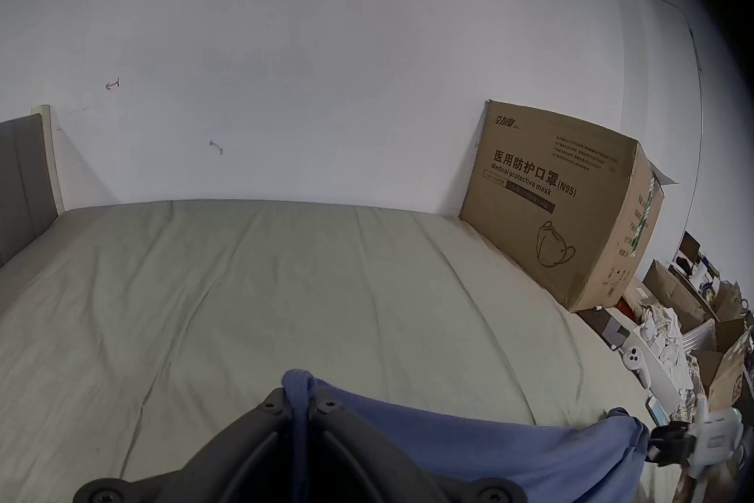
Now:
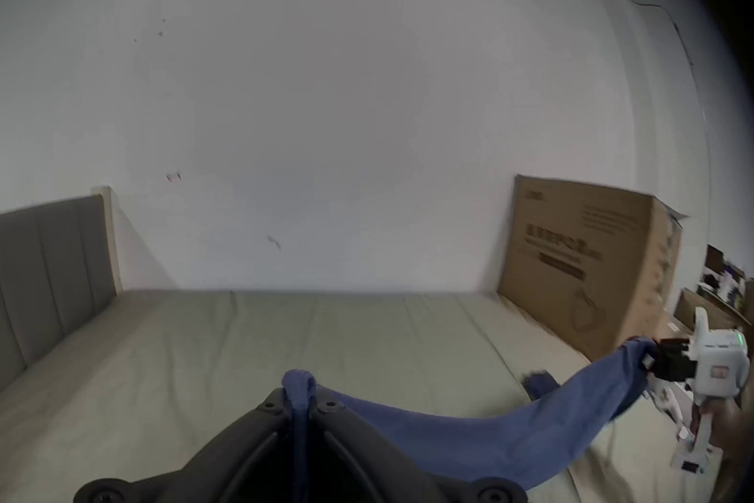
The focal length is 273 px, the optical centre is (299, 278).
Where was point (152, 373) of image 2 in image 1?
[76, 284]
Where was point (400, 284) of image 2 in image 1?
[353, 197]
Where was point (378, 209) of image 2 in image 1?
[331, 115]
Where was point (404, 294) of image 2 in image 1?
[356, 207]
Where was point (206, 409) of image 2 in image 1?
[120, 314]
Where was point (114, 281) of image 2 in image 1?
[55, 202]
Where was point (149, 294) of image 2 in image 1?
[89, 211]
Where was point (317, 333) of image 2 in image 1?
[254, 237]
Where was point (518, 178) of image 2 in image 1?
[489, 103]
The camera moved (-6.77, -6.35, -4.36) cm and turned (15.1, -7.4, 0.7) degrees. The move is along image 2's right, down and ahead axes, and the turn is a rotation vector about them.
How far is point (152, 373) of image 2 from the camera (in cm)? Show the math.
In image 1: (76, 284)
Lens distortion: too large to triangulate
Estimated depth ≈ 47.2 cm
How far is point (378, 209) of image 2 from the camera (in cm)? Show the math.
In image 1: (331, 115)
Lens distortion: too large to triangulate
Estimated depth ≈ 85.7 cm
